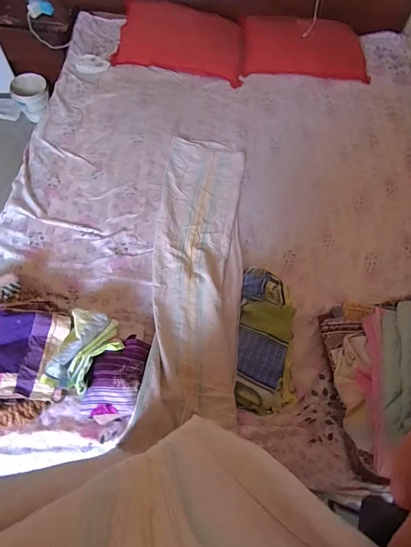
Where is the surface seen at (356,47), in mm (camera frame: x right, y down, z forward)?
(718, -1077, 1561)

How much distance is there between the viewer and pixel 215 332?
0.975 metres

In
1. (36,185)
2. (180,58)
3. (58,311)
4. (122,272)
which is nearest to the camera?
(58,311)

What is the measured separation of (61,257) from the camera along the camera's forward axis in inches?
43.42

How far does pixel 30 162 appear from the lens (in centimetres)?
125.4

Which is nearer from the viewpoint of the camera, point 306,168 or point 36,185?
point 36,185

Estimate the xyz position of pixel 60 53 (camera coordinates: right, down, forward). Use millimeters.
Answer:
(-769, -1166, 1739)

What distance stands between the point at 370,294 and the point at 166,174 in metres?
0.860

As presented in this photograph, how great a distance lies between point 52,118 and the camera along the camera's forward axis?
4.527ft

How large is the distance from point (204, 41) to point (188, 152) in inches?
28.09

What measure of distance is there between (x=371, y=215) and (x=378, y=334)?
0.544 meters

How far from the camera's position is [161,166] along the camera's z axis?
1.292 meters

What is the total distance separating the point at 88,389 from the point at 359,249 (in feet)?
3.243

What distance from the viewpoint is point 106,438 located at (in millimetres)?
836

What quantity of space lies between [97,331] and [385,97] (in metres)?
1.583

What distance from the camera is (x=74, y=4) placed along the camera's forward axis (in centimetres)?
173.5

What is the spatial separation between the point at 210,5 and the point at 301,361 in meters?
1.768

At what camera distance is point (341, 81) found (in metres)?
1.530

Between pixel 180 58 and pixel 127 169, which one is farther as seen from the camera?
pixel 180 58

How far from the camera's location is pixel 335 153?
54.66 inches

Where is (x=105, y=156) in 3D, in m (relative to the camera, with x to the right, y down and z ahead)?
(-0.401, -0.471, 1.321)

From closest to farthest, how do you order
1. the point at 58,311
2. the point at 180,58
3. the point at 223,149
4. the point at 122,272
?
1. the point at 58,311
2. the point at 122,272
3. the point at 223,149
4. the point at 180,58

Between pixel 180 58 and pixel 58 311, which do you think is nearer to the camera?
pixel 58 311
